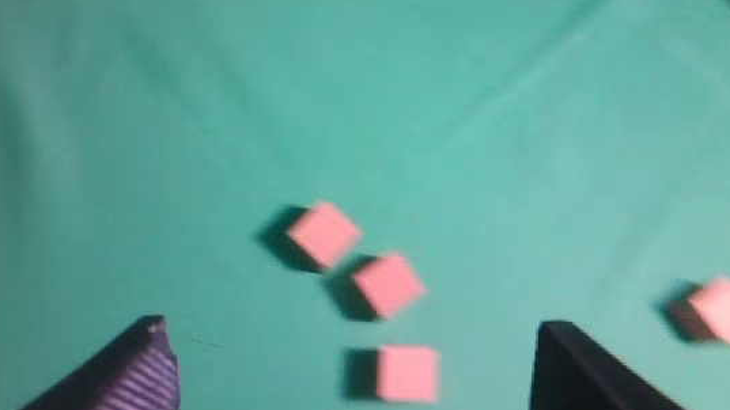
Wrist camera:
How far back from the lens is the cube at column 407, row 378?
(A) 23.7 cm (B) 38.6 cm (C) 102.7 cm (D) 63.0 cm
B

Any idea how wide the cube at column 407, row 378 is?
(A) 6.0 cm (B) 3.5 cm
B

